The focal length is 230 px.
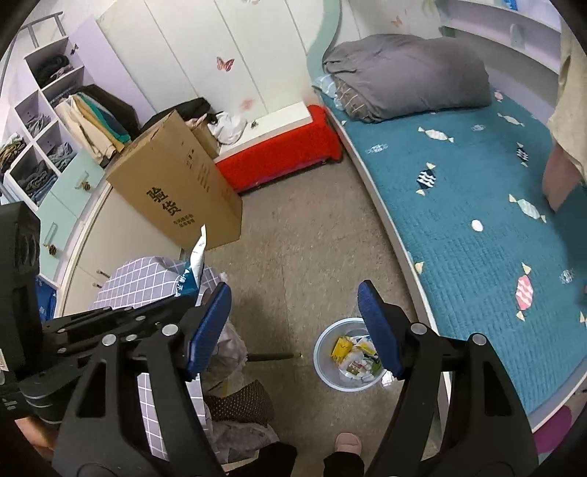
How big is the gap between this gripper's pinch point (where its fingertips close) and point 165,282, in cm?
41.3

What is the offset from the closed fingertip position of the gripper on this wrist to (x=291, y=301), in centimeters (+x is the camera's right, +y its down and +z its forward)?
(-2.2, 32.5, 92.5)

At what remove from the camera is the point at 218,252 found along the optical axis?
141.0cm

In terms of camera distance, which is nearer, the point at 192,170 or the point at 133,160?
the point at 133,160

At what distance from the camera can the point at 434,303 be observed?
1.522 feet

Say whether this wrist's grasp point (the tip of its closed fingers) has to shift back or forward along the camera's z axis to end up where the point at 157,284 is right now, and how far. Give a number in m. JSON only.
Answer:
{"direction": "forward", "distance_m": 0.297}

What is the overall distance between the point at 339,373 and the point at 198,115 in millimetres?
1587

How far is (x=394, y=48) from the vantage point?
0.865m

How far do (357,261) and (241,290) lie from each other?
63.2 cm

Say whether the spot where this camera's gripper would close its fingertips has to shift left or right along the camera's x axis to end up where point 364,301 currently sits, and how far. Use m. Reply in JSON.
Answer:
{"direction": "right", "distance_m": 0.034}

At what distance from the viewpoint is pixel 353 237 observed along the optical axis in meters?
1.144

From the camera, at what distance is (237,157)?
135.0 centimetres

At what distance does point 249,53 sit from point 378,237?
1.381 m

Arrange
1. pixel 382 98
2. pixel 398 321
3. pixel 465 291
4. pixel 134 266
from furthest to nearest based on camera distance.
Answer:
pixel 382 98, pixel 134 266, pixel 465 291, pixel 398 321

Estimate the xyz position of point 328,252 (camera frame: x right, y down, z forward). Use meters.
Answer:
(0.165, 0.134, 1.145)

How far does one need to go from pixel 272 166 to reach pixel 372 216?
714 mm

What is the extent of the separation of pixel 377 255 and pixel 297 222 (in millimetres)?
512

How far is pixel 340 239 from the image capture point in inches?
45.88

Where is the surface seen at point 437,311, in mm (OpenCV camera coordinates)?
(346, 209, 448)

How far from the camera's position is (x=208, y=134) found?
1.298 meters

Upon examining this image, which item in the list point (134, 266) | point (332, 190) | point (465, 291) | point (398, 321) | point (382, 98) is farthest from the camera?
point (332, 190)

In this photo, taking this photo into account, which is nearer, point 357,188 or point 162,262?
point 162,262

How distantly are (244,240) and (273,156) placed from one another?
0.565 m

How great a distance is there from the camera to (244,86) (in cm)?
131.6

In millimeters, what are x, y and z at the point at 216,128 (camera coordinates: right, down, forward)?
(-516, -638, 1308)

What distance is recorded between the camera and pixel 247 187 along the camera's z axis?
155.5cm

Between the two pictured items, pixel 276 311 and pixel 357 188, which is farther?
pixel 357 188
